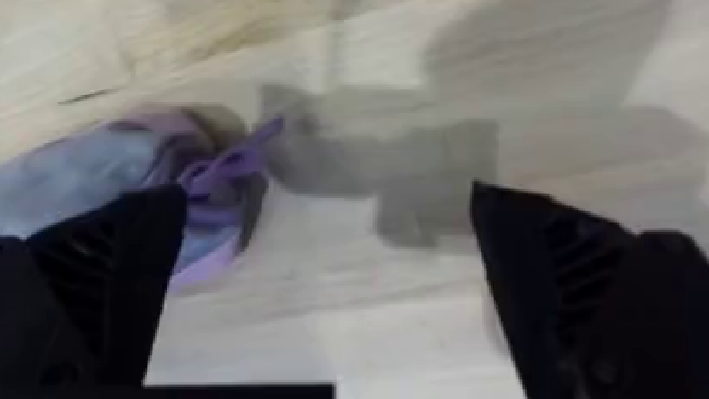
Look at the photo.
Prompt: the point at (302, 191) vs the point at (524, 14), which is further away
Response: the point at (302, 191)

Prompt: the point at (418, 62) vs the point at (322, 290), which is further away
Response: the point at (322, 290)

Prompt: the point at (271, 277) vs the point at (547, 118), which is further away
Response: the point at (271, 277)

Prompt: What's the camera depth reading for the point at (645, 152)?
Response: 26.2 cm

